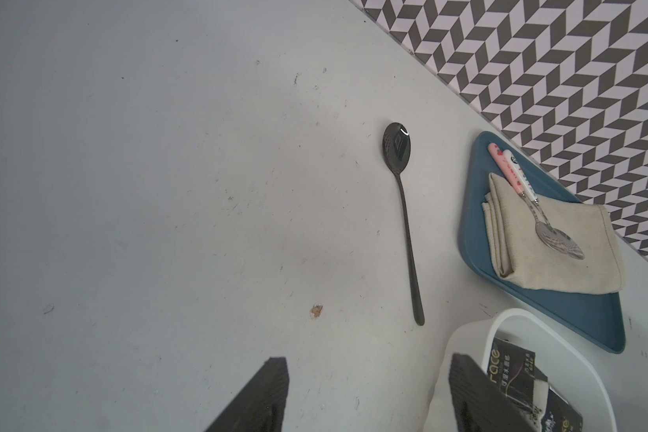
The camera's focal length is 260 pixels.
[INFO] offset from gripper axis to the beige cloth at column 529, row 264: 8.6in right, 4.5in down
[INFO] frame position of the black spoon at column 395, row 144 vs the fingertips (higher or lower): higher
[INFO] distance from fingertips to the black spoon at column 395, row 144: 10.2in
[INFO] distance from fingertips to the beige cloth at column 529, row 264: 12.4in
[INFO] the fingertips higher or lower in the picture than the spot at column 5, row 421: higher
